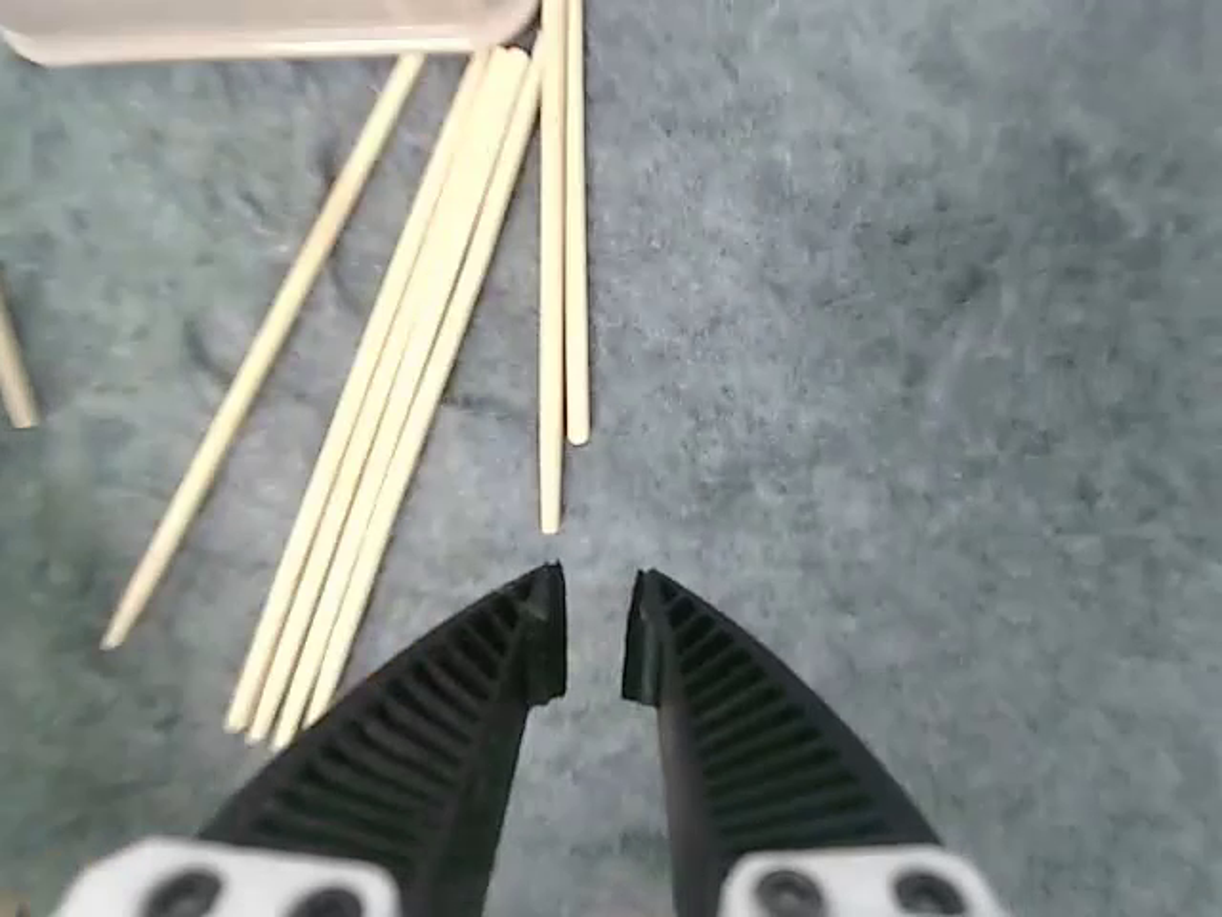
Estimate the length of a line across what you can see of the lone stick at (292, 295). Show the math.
True size ≈ 18.3 cm
Edges: (112, 646), (414, 58)
Size in the image = √((414 − 112)² + (646 − 58)²) = 661 px
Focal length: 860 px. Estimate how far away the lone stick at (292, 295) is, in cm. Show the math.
Distance from the camera = focal length × true size ÷ size in the image = 860 × 18.3 ÷ 661 = 23.8 cm
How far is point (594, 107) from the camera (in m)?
0.223
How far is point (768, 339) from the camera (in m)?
0.224
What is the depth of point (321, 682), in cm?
23.9
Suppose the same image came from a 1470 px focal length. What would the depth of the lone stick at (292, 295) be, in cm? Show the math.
Distance from the camera = focal length × true size ÷ size in the image = 1470 × 18.3 ÷ 661 = 40.7 cm
